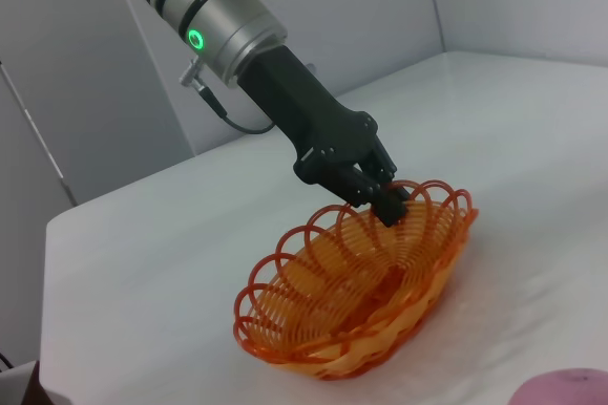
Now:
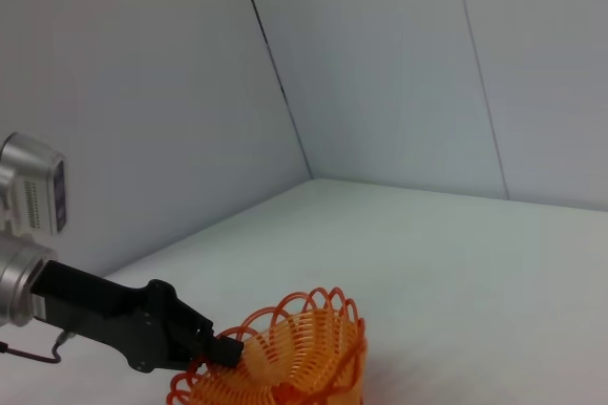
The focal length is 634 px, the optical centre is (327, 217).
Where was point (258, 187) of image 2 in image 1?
[389, 59]
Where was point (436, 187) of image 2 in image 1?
[592, 59]
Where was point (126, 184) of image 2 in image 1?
hidden
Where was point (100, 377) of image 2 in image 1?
[239, 233]
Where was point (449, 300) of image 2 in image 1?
[607, 178]
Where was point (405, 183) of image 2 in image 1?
[555, 55]
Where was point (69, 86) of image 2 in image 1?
out of view
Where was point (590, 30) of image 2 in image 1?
out of view
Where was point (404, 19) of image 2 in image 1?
out of view
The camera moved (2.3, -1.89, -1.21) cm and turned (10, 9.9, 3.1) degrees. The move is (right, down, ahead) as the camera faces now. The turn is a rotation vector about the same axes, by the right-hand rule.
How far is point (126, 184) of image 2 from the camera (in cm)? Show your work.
In image 1: hidden, so can't triangulate
Estimated depth ≈ 85.0 cm
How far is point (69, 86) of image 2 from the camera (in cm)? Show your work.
In image 1: out of view, so can't triangulate
Estimated depth ≈ 79.7 cm
